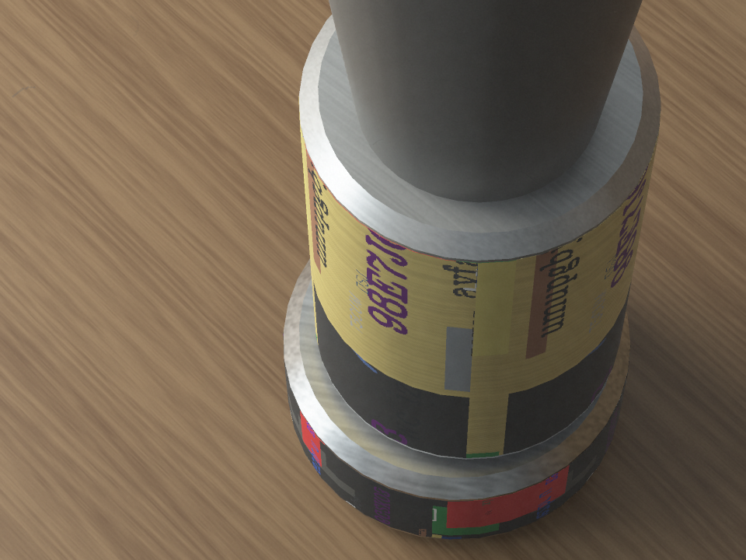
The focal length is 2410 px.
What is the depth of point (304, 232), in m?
0.639
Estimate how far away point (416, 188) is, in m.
0.479
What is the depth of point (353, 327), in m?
0.530
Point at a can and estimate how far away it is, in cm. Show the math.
Location: (472, 279)
Endpoints: (309, 234), (637, 245)
Size in the image = √((637 − 309)² + (245 − 234)²) = 328 px
Real size ≈ 7.1 cm
Depth = focal length × real size / size in the image = 2410 × 7.1 / 328 = 52.2 cm
